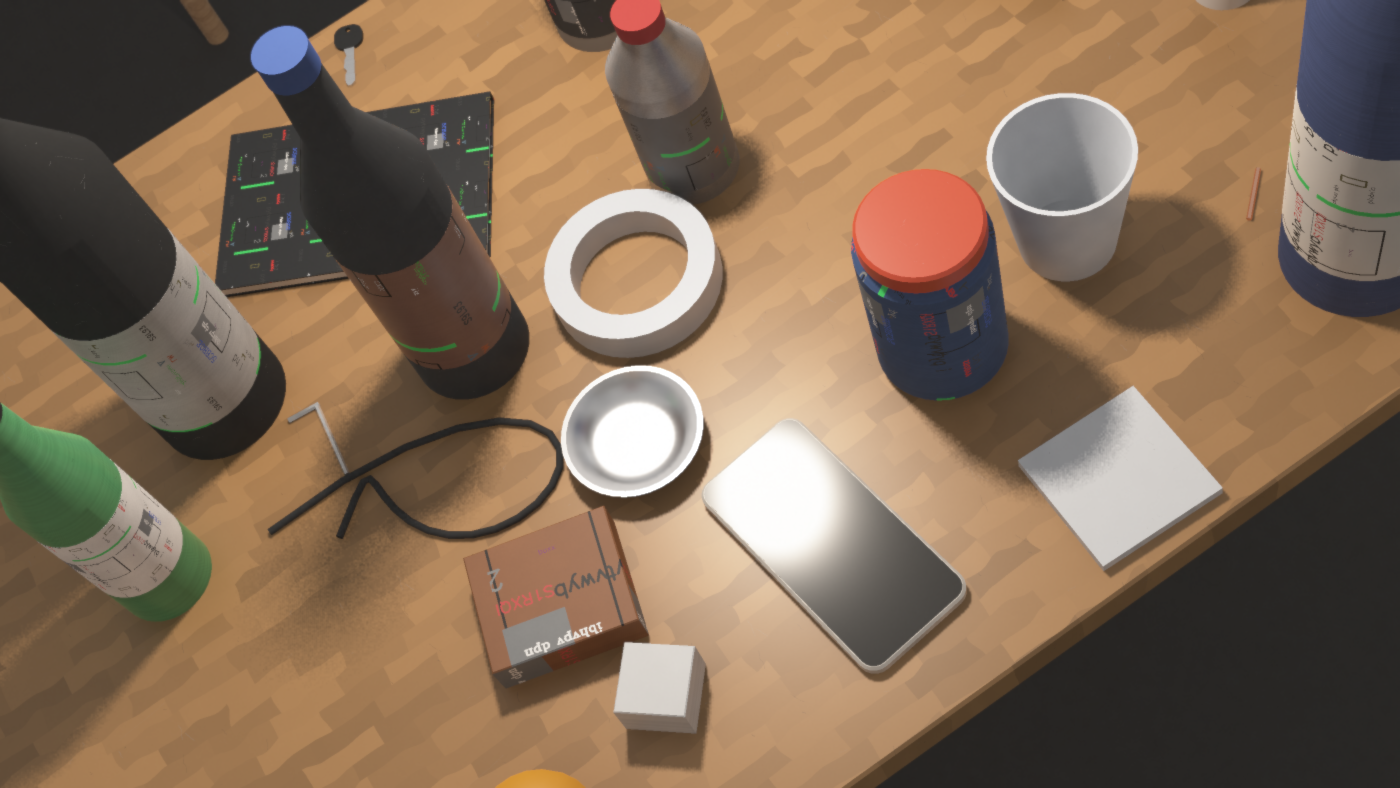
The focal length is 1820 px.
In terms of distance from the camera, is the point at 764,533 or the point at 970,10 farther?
the point at 970,10

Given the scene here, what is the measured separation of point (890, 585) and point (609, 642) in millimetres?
162

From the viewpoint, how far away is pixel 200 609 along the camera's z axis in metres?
1.113

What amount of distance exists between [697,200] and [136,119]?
1.324m

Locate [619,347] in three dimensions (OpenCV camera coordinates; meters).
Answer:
(-0.050, -0.029, 1.123)

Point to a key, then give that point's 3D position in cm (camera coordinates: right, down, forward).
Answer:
(349, 48), at (-25.0, -24.7, 130.2)

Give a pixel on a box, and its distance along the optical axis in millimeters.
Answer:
(554, 597), 1037 millimeters

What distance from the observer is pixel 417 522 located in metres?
1.104

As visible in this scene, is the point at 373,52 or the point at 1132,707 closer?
the point at 373,52

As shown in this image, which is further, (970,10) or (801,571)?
(970,10)

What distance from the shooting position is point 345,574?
1.103m

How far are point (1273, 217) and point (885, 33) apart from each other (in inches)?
11.22

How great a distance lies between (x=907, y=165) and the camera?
1156 mm

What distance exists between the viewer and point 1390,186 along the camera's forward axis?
0.927 metres

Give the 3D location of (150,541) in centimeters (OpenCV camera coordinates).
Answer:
(-31.8, 8.5, 105.7)

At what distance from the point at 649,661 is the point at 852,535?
0.136 m

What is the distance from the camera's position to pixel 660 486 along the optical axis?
1066mm

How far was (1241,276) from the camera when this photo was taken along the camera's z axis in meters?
1.070

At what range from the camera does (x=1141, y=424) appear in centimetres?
103.1
